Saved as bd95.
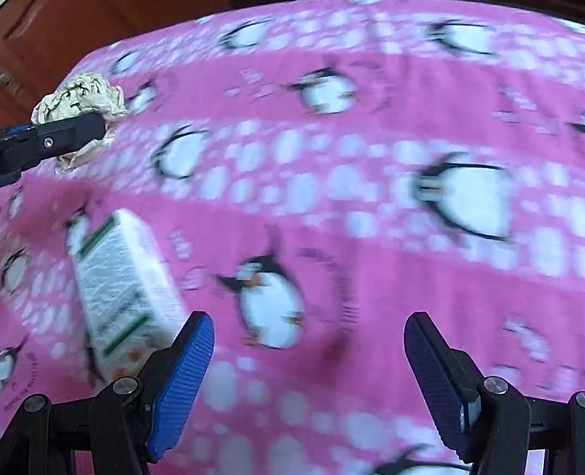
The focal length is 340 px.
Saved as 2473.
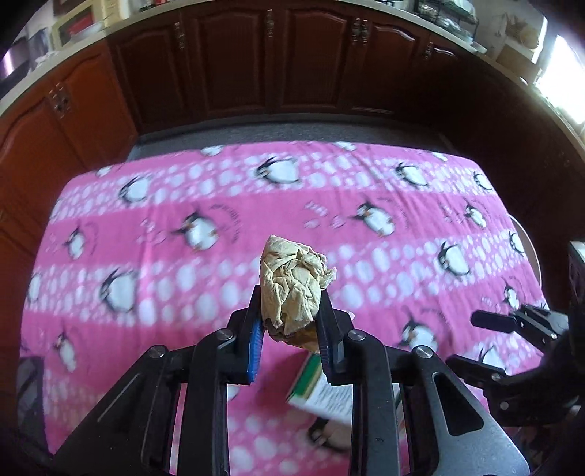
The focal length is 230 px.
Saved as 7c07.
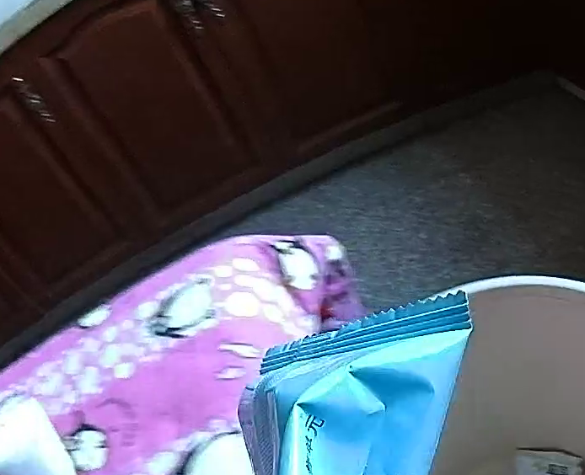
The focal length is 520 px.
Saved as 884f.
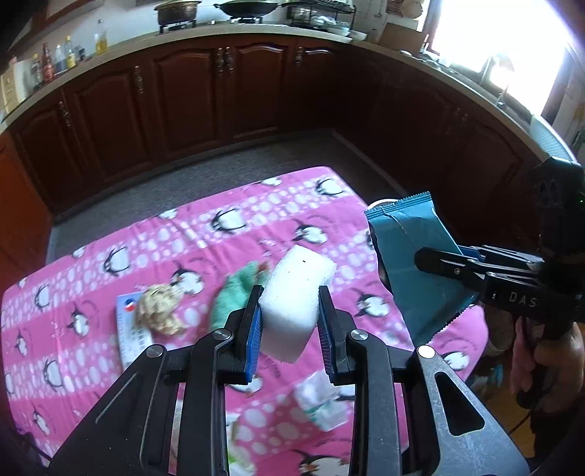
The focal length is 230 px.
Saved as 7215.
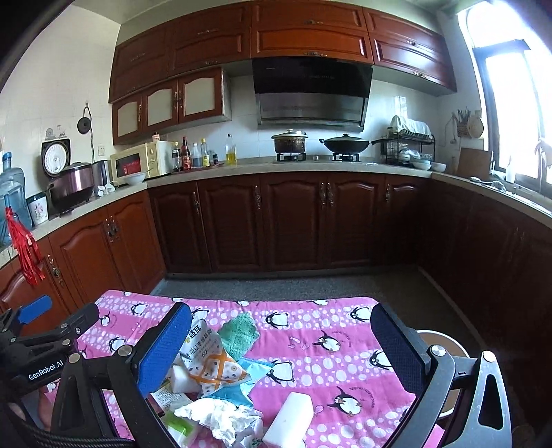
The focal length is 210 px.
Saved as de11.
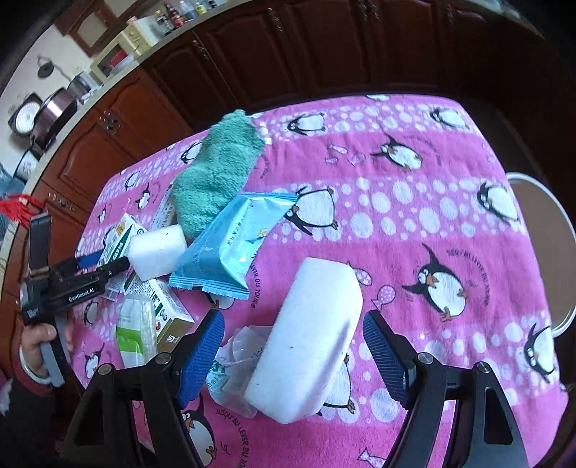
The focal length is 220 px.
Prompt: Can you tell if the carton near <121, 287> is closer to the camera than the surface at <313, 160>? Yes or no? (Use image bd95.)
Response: yes

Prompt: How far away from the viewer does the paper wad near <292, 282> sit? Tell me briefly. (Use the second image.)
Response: I'd say 10.0 centimetres.

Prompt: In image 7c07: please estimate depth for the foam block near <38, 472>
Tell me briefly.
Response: It's roughly 14.5 centimetres from the lens.

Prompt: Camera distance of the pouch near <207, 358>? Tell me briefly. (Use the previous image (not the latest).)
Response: The depth is 27.5 centimetres.

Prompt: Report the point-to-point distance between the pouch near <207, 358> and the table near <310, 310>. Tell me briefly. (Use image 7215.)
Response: 27.2 centimetres

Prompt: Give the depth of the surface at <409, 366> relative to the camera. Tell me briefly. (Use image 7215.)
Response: That's 6.4 centimetres.

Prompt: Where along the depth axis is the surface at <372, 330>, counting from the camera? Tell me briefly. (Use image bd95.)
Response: About 14.2 centimetres.

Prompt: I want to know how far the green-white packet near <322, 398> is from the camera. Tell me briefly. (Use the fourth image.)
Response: 18.2 centimetres or so.

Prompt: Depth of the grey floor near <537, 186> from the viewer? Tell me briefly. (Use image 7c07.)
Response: That's 109.2 centimetres.

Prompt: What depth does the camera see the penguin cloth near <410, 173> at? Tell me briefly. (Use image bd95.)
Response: I'd say 16.5 centimetres.

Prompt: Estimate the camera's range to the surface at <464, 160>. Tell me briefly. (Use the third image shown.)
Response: Its depth is about 126.5 centimetres.

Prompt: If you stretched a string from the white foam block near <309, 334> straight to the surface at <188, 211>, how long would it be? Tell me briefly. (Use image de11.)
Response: Approximately 15.6 centimetres.

